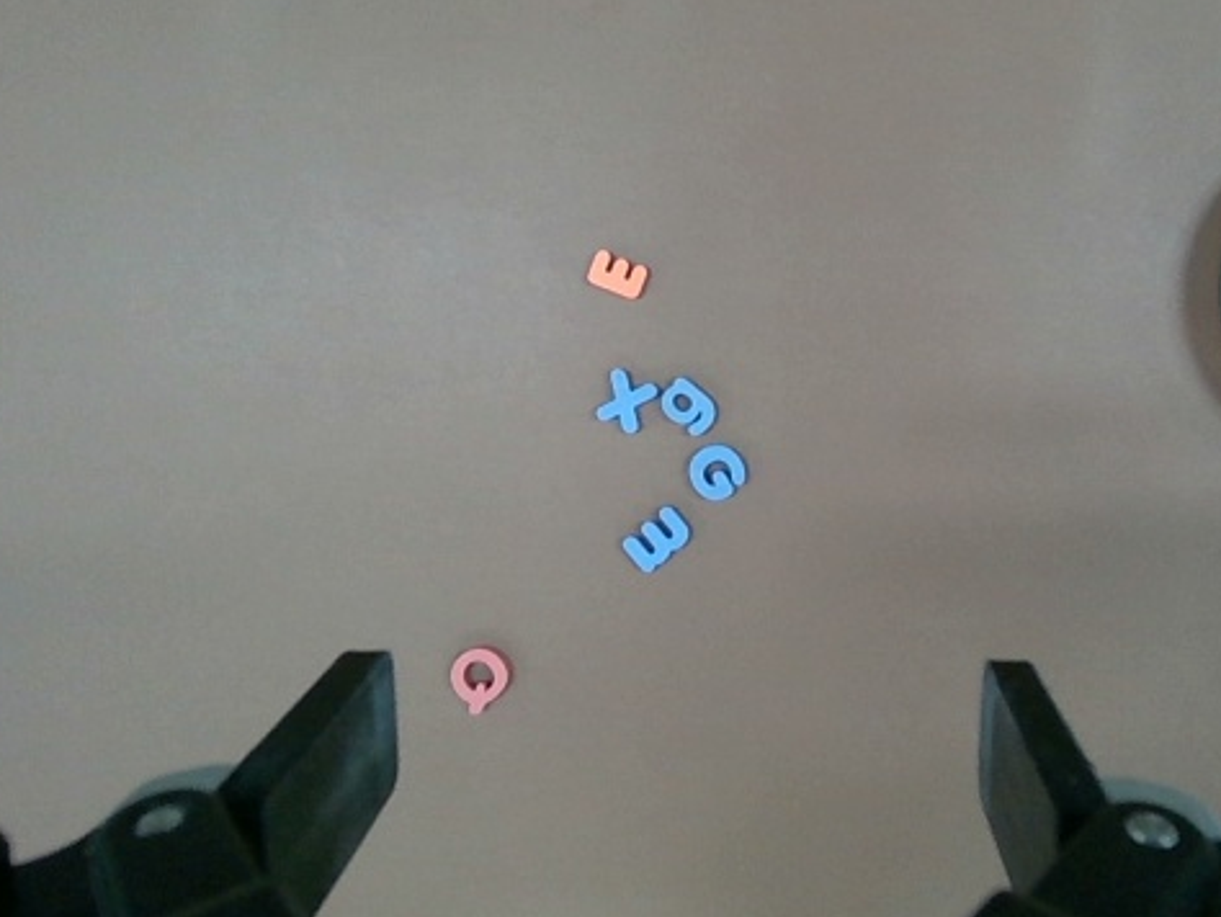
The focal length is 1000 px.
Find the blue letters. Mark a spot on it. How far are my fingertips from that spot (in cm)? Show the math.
Where the fingertips would meet: at (689, 707), depth ≈ 16.4 cm
Blue letters: at (658, 539), depth ≈ 59.0 cm
Forward = object depth − fingertip depth = 59.0 − 16.4 = 42.6 cm
Right of the fingertips ≈ -4.5 cm
Down from the fingertips ≈ 6.1 cm
Straight-line distance = √(forward² + right² + down²) = √(42.6² + (-4.5)² + 6.1²) = 43.3 cm
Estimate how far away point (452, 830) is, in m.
0.591
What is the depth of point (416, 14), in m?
0.593
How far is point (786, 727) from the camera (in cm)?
59.7
